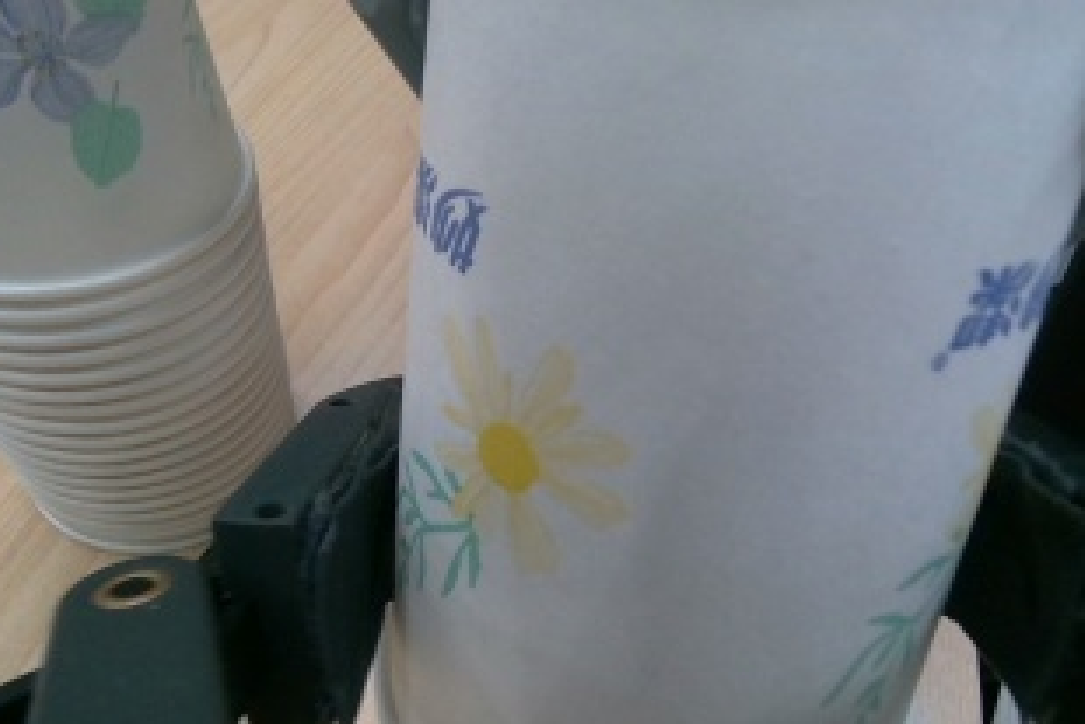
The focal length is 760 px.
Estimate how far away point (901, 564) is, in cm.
6.8
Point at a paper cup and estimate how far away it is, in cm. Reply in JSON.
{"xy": [747, 190], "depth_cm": 5.2}
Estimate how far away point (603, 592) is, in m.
0.067
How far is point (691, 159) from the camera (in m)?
0.052
